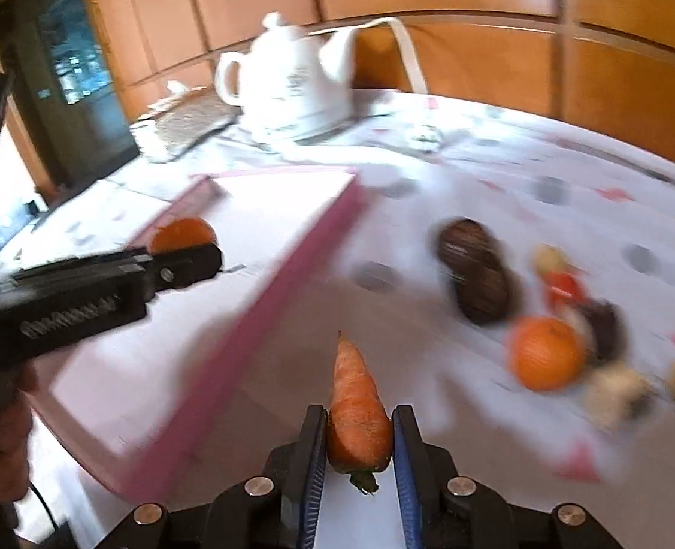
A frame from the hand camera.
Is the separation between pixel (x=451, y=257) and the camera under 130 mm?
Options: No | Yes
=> No
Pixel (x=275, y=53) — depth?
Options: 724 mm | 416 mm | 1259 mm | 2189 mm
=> 416 mm
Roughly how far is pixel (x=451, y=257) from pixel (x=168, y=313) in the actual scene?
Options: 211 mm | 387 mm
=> 211 mm
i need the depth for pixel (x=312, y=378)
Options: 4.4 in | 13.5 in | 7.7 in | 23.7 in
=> 7.7 in
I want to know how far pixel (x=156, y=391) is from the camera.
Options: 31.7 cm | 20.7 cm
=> 20.7 cm
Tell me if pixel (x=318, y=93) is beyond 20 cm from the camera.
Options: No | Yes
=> Yes
